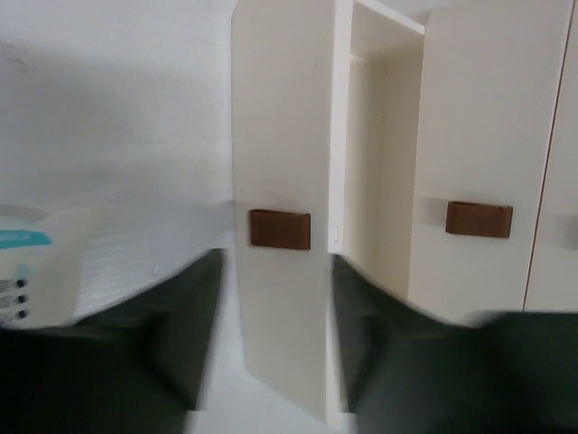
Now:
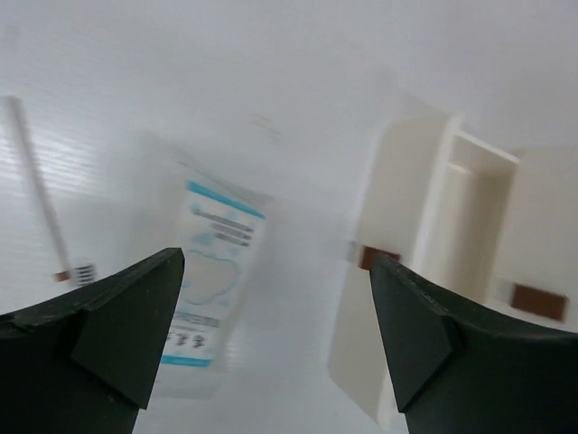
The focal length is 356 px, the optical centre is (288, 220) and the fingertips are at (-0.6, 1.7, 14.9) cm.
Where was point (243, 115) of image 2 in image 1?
out of view
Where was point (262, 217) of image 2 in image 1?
[47, 242]
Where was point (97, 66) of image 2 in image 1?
out of view
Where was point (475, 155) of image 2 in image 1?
[367, 30]
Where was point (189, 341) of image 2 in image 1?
out of view
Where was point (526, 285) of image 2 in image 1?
[463, 201]
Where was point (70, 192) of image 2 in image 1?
out of view
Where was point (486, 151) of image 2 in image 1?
[387, 21]
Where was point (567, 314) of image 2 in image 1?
[512, 226]
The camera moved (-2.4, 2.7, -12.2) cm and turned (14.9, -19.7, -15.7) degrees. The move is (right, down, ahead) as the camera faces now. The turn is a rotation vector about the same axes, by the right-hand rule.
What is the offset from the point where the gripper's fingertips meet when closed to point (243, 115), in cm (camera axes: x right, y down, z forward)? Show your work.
Same point in image 1: out of view, so can't triangulate
Estimated depth: about 28.3 cm
Right of the camera = (x - centre x) * depth / focal length = (243 - 288) * 28.3 / 356 = -3.6 cm
Down from the camera = (y - centre y) * depth / focal length = (115 - 220) * 28.3 / 356 = -8.3 cm
Offset = (right, down, depth) - fingertips = (-3.6, -8.3, 28.3) - (-0.6, 1.7, 14.9) = (-3.0, -10.0, 13.4) cm
Between the fingers? no
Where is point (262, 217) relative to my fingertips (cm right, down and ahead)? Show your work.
Same point in image 1: (47, 242)
Lens distortion: small
Without the rotation = (47, 242) rotated by (-14.9, 19.7, 15.7) degrees = (183, 284)
Shift in x = 183 - 262 = -79 px
Pixels from centre = 183 - 288 = -105 px
Depth = (focal length * move right - pixels from centre * move ahead) / shift = (356 * (-2.4) - (-105) * (-12.2)) / (-79) = (-854.4 - 1281) / (-79) = -2135.4 / (-79) = 27.0 cm
Right of the camera = (x - centre x) * depth / focal length = (262 - 288) * 27.0 / 356 = -2.0 cm
Down from the camera = (y - centre y) * depth / focal length = (217 - 220) * 27.0 / 356 = -0.2 cm
Offset = (right, down, depth) - fingertips = (-2.0, -0.2, 27.0) - (-0.6, 1.7, 14.9) = (-1.4, -1.9, 12.1) cm
Between the fingers? no
